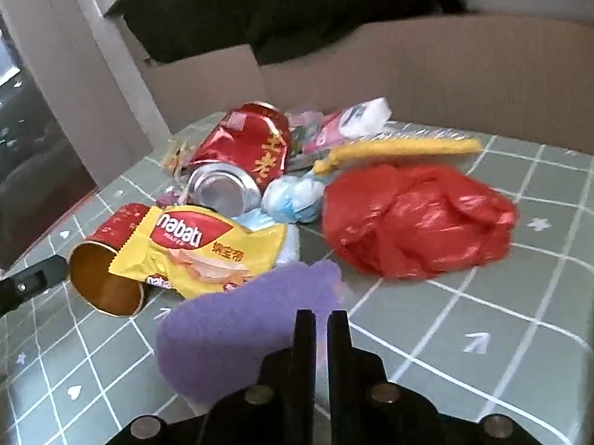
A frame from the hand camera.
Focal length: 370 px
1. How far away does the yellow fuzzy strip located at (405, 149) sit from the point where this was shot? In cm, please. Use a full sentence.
The distance from the camera to the yellow fuzzy strip located at (405, 149) is 20.1 cm.
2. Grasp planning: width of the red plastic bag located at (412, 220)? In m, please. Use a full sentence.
A grasp on the red plastic bag located at (412, 220) requires a jaw opening of about 0.062 m.
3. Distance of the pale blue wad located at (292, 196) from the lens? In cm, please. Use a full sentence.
In this image, the depth of the pale blue wad located at (292, 196) is roughly 25.9 cm.
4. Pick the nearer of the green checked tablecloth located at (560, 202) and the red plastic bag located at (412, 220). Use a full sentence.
When the green checked tablecloth located at (560, 202) and the red plastic bag located at (412, 220) are compared by distance to the camera, the closer is the red plastic bag.
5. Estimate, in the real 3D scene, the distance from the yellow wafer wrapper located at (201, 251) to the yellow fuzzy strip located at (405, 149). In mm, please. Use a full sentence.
The real-world distance between the yellow wafer wrapper located at (201, 251) and the yellow fuzzy strip located at (405, 149) is approximately 134 mm.
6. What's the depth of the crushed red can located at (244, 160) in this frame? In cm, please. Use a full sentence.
Looking through the camera, the crushed red can located at (244, 160) is about 30.3 cm away.
